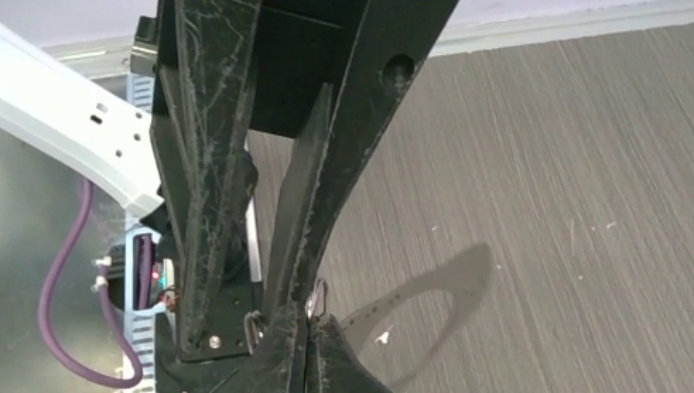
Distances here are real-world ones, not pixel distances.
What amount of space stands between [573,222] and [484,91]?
0.18 metres

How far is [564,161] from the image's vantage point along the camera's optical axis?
2.067 feet

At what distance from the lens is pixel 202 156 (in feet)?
0.47

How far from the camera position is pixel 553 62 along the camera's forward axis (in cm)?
70.5

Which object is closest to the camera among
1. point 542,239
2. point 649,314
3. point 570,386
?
point 570,386

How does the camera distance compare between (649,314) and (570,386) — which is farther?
(649,314)

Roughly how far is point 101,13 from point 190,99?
2.089ft

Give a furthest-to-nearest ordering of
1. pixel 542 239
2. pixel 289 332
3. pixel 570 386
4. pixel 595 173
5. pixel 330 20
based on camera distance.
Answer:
pixel 595 173 > pixel 542 239 > pixel 570 386 > pixel 330 20 > pixel 289 332

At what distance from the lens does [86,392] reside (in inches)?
19.66

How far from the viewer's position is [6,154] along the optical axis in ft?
2.09

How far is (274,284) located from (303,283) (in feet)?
0.04

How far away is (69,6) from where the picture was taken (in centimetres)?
68.5

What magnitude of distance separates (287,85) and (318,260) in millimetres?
48

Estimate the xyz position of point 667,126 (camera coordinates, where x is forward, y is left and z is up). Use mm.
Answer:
(655, -332, 71)

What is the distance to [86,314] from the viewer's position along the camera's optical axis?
53.8 centimetres

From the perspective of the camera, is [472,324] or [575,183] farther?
[575,183]

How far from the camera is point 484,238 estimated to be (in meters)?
0.58

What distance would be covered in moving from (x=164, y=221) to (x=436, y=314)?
0.25 m

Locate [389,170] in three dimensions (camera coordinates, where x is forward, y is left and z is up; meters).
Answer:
(0.625, -0.042, 0.025)

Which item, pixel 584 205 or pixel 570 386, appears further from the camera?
pixel 584 205

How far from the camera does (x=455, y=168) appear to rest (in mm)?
626

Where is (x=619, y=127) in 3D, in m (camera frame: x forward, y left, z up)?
(0.654, -0.282, 0.070)
